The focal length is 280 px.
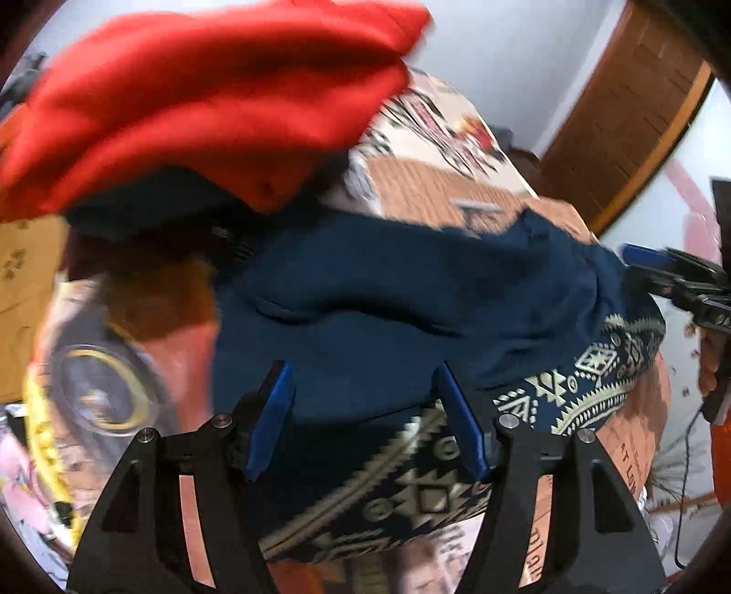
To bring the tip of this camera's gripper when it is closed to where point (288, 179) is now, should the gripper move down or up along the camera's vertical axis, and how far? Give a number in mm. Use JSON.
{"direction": "up", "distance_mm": 96}

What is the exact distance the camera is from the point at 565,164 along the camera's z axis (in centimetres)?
151.6

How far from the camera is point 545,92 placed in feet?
4.15

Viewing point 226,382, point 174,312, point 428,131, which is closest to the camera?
point 226,382

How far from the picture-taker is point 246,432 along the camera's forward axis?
68 millimetres

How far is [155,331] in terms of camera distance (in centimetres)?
17.9

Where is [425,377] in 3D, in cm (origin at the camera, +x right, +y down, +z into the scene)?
(2.8, 4.0, 13.0)

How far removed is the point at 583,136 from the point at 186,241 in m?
2.25

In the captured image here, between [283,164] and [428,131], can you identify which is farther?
[428,131]

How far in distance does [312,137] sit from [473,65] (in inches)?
65.95

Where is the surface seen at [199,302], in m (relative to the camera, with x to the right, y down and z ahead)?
(-0.142, 0.007, 0.208)

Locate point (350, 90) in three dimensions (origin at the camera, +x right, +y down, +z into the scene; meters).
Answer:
(-0.008, -0.095, 0.105)

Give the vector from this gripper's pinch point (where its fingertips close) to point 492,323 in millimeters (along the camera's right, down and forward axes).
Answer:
(70, -19, 15)

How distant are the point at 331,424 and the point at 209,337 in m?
0.14

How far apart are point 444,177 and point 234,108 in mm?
300

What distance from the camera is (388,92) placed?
11.1cm

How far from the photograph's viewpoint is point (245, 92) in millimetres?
84

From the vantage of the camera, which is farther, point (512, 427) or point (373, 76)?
point (373, 76)

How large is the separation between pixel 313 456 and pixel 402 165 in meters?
0.31

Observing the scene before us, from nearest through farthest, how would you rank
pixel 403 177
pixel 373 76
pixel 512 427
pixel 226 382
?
pixel 512 427 → pixel 373 76 → pixel 226 382 → pixel 403 177

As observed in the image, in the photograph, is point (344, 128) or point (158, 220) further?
point (158, 220)

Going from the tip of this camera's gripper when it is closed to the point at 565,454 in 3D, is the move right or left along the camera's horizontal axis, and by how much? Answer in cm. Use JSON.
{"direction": "right", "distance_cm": 5.8}

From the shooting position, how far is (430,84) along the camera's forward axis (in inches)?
21.09

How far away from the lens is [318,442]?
0.11 m

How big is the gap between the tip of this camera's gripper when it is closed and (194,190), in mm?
139

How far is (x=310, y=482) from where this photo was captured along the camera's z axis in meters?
0.10

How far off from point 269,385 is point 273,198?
0.335ft
